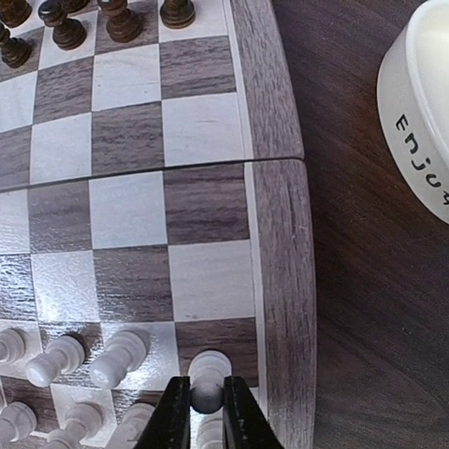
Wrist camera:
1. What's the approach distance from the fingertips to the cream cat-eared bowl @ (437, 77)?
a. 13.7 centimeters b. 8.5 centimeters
b.
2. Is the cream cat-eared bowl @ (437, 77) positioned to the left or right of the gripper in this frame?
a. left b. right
b.
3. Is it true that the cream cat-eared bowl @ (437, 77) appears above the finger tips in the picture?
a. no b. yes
b.
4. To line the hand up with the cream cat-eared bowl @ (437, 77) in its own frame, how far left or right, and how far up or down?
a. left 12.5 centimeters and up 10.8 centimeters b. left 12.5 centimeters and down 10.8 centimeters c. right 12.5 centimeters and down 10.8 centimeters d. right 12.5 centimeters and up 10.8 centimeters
d.
